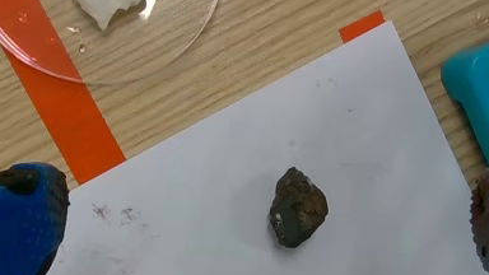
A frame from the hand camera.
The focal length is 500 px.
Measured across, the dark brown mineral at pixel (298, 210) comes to 0.02 meters.
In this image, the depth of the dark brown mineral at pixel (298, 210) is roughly 0.18 meters.
